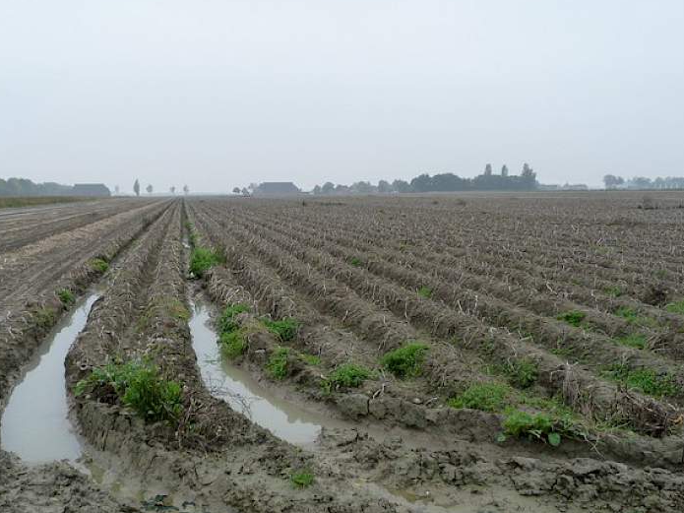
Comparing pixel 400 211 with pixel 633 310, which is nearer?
pixel 633 310

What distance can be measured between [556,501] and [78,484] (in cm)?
398

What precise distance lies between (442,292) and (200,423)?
6.24 meters

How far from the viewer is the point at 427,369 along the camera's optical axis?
6685mm

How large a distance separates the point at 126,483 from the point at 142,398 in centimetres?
101

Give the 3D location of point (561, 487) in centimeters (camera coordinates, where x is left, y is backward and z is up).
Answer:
(-179, -427, -190)

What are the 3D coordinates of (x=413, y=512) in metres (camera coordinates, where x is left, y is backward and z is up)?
(-0.56, -4.02, -2.01)

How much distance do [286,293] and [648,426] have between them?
6.89m

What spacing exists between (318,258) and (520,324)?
7.26 m

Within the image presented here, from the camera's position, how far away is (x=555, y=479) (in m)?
4.35

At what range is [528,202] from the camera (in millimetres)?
51096

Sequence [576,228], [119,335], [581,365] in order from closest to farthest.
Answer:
[581,365], [119,335], [576,228]

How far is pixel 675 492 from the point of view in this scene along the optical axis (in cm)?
420

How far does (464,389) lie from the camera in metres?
6.03

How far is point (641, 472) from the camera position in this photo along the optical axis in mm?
4437

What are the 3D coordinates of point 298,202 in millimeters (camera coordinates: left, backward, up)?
(5547, -63701, 6810)

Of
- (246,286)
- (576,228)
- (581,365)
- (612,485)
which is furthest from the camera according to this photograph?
(576,228)

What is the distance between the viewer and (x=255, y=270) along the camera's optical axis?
13134 millimetres

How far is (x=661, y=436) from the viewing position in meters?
5.01

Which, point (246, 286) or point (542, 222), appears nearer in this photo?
point (246, 286)

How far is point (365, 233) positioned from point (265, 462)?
1679cm

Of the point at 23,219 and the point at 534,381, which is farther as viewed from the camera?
the point at 23,219

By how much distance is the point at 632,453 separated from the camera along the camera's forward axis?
480cm
